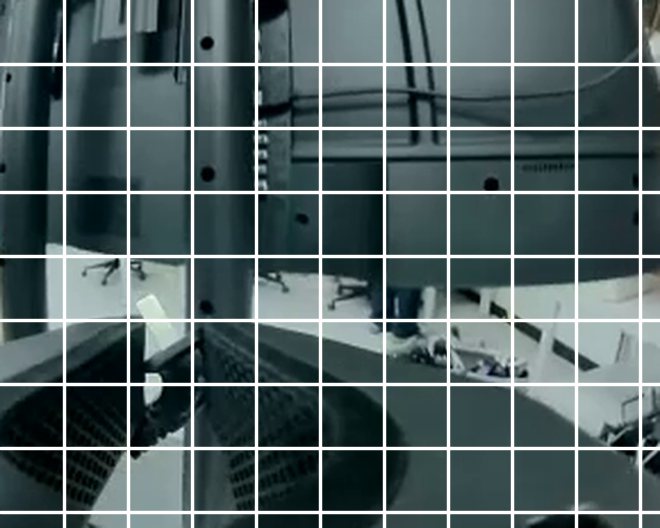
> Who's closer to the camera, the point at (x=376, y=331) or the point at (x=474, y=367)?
the point at (x=474, y=367)
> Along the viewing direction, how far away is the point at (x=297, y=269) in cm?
~33.0 centimeters
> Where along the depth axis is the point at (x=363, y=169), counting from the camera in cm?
~30.3 centimeters
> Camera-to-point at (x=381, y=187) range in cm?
~30.1 centimeters
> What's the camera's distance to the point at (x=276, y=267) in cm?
~33.1 centimeters
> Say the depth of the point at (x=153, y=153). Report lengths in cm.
~29.3 centimeters
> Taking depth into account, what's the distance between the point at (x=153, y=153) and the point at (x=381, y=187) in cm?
~21.4 centimeters
